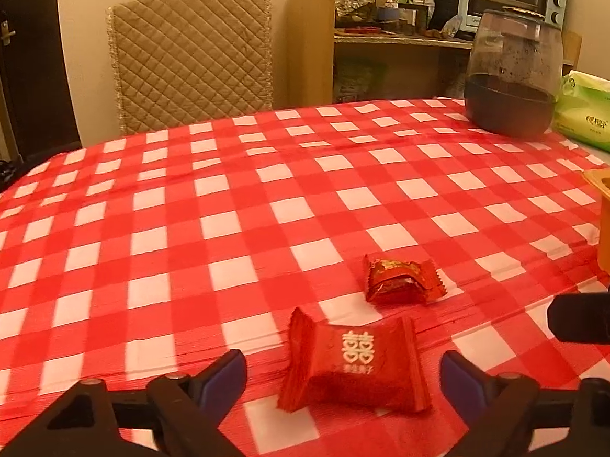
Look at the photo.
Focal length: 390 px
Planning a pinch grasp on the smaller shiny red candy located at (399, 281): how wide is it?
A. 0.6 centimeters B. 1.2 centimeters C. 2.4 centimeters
C. 2.4 centimeters
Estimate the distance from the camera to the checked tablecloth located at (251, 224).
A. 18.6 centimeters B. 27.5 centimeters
B. 27.5 centimeters
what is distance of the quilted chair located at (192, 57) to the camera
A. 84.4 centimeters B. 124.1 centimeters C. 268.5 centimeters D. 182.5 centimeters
A. 84.4 centimeters
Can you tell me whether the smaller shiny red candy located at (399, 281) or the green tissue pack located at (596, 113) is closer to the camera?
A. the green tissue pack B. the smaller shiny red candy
B. the smaller shiny red candy
